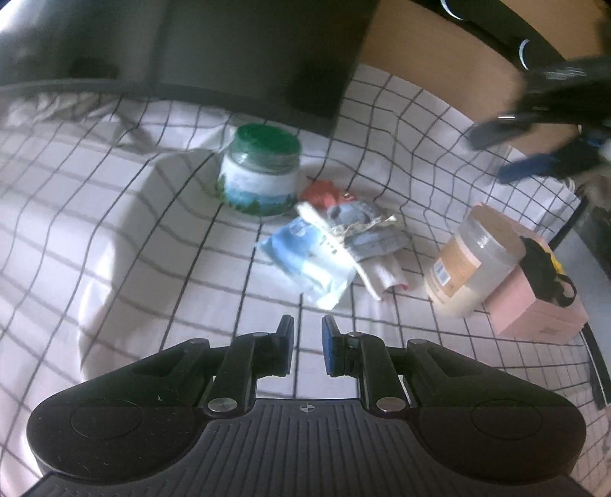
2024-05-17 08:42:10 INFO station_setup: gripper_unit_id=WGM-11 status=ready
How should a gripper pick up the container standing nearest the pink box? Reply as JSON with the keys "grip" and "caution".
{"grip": "close gently around the sides of its body", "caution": "keep it upright and avoid bumping the pink box beside it"}

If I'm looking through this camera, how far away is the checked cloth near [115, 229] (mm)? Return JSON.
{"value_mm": 178}

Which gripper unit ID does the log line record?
WGM-11

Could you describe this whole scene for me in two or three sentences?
A black gripper points toward a table covered with a white cloth patterned with dark grid lines. On the cloth are a jar with a green lid, a small pile of soft-looking items in blue, grey and red, a container with a tan label, and a pink box with something black in it. A large dark panel stands at the back, and a blurry dark object reaches in from the right.

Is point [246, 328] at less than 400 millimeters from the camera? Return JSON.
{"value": true}

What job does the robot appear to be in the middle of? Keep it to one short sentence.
It may be getting ready to pick up or sort the items on the table, though its gripper holds nothing yet.

